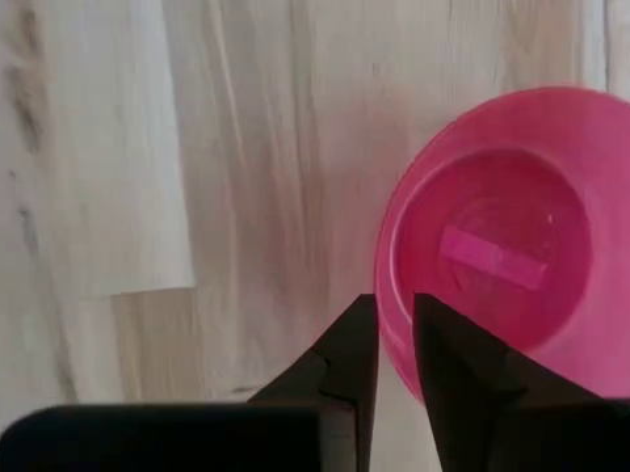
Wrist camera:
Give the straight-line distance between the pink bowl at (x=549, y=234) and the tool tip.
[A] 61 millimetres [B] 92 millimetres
[B] 92 millimetres
